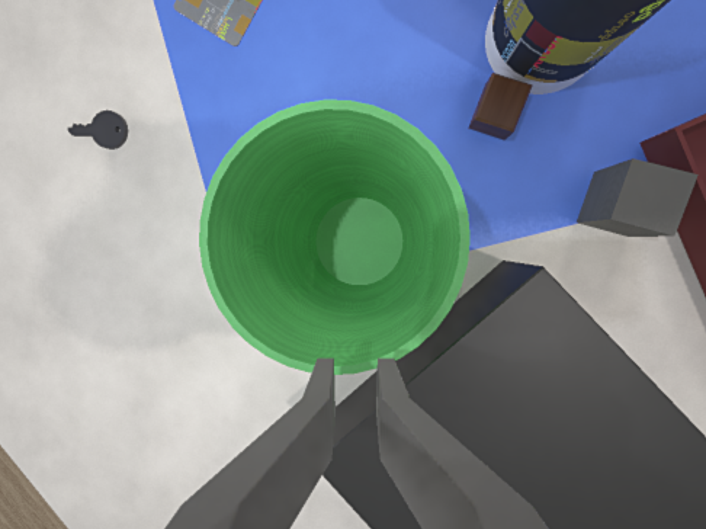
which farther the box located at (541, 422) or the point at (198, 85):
point at (198, 85)
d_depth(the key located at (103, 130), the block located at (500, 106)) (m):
0.045
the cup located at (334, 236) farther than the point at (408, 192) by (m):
0.069
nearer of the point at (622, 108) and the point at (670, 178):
point at (670, 178)
